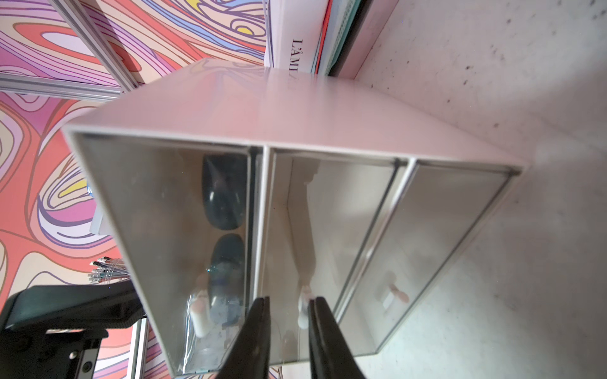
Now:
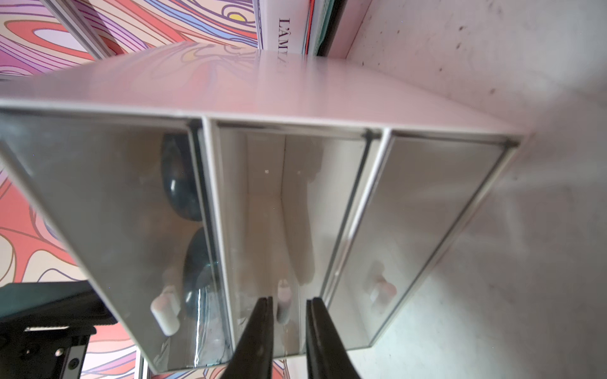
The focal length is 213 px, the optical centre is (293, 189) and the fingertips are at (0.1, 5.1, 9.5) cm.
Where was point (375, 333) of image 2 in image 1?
[382, 340]
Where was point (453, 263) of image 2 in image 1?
[460, 274]
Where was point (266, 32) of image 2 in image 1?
[278, 50]
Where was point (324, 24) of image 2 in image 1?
[337, 49]
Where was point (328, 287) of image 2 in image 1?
[344, 297]
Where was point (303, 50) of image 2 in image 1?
[313, 69]
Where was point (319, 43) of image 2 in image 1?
[331, 64]
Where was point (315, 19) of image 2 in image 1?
[329, 43]
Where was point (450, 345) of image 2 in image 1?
[457, 350]
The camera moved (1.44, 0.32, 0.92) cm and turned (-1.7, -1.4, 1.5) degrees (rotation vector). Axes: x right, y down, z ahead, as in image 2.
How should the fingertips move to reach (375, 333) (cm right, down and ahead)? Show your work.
In image 1: (382, 340)
Lens distortion: small
Without the rotation = (382, 340) rotated by (1.7, 1.4, -1.5) degrees = (390, 330)
Shift in x = 390 - 375 = 15 px
Pixels from centre = 390 - 293 = 97 px
Depth = (focal length × move right - pixels from centre × move ahead) / shift = (213 × 1.44 - 97 × 0.92) / 15 = (306.72 - 89.24) / 15 = 217.48 / 15 = 14.5 cm
Right of the camera ≈ 5.6 cm
Down from the camera ≈ 9.2 cm
Offset = (right, down, depth) - fingertips = (5.6, 9.2, 14.5) - (0.1, 5.1, 9.5) = (5.5, 4.1, 5.0) cm
Between the fingers? no
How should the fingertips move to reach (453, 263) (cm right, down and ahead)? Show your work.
In image 1: (460, 274)
Lens distortion: small
Without the rotation = (460, 274) rotated by (1.7, 1.4, -1.5) degrees = (469, 264)
Shift in x = 469 - 453 = 16 px
Pixels from centre = 469 - 293 = 176 px
Depth = (focal length × move right - pixels from centre × move ahead) / shift = (213 × 1.44 - 176 × 0.92) / 16 = (306.72 - 161.92) / 16 = 144.8 / 16 = 9.1 cm
Right of the camera = (x - centre x) × depth / focal length = (453 - 293) × 9.1 / 213 = 6.8 cm
Down from the camera = (y - centre y) × depth / focal length = (263 - 189) × 9.1 / 213 = 3.2 cm
Offset = (right, down, depth) - fingertips = (6.8, 3.2, 9.1) - (0.1, 5.1, 9.5) = (6.7, -1.9, -0.4) cm
Between the fingers? no
